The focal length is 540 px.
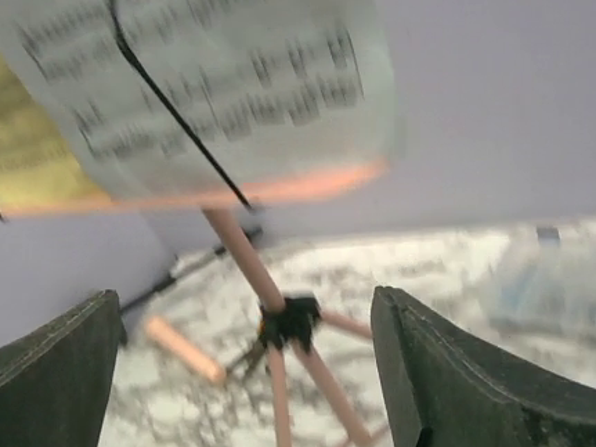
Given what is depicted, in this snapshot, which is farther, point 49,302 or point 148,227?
point 148,227

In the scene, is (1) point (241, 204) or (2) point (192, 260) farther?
(2) point (192, 260)

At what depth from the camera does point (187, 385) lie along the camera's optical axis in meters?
0.84

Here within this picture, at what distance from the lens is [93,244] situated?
103.1cm

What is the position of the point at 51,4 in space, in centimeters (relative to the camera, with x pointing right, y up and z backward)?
(-12.7, 11.3, -27.3)

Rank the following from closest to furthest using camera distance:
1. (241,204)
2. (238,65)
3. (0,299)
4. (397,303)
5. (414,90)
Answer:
(397,303)
(238,65)
(241,204)
(414,90)
(0,299)

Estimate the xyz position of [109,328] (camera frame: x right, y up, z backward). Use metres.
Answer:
(-0.048, -0.027, -0.136)

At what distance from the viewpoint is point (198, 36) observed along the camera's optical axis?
241 millimetres

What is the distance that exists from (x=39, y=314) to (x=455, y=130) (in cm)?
74.5

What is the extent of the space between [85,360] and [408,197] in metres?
0.79

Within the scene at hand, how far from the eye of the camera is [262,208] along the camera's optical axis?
3.328 ft

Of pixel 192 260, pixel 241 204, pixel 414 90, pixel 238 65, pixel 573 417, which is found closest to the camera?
pixel 573 417

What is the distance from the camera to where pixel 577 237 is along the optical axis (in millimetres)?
748

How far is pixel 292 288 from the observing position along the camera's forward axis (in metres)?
0.92

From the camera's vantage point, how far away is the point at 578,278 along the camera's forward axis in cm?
68.4

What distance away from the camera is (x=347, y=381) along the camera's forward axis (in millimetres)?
723

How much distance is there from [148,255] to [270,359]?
0.74 m

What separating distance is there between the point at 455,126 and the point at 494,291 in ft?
0.76

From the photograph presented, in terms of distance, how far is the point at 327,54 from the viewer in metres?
0.22

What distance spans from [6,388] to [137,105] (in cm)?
22.1

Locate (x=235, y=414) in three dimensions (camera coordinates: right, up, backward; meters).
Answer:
(-0.088, -0.269, -0.756)

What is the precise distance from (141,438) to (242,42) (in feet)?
2.36

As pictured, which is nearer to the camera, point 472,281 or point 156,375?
point 472,281
